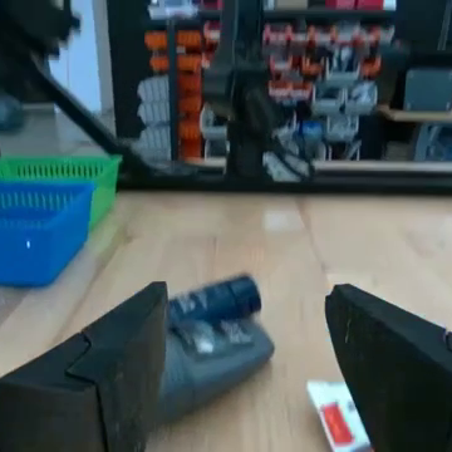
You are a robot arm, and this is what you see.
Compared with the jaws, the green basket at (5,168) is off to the left.
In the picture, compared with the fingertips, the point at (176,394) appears lower.
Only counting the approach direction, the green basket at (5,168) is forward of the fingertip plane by 36.8 centimeters.
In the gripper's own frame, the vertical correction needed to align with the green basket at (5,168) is 4.4 centimeters down.
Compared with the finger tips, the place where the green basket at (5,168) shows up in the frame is higher.
